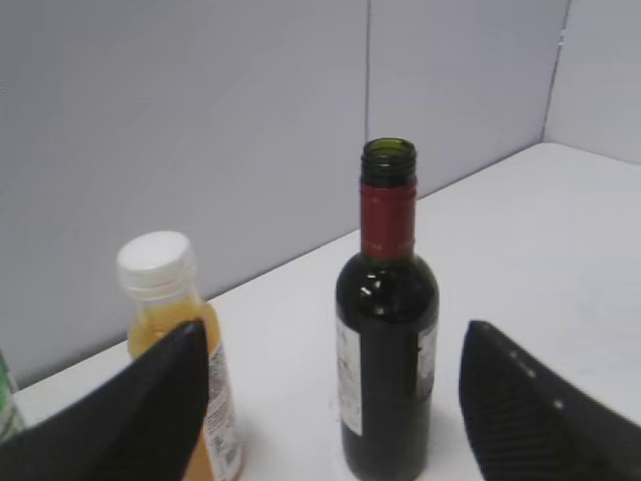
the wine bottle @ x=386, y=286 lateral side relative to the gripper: Right.
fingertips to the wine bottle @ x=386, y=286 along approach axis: 133mm.
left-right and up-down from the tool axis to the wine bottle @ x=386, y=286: Right 31mm; down 48mm.
